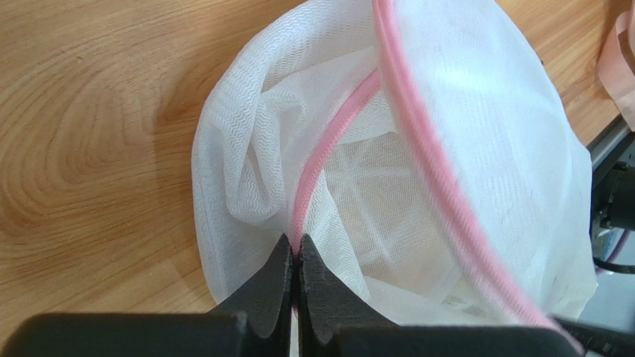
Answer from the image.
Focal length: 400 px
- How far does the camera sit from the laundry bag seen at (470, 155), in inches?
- Approximately 5.5 in.
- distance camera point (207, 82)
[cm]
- Roughly 13.3 cm.
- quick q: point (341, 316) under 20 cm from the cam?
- Yes.
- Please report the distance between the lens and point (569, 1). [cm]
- It's about 29.8 cm away.
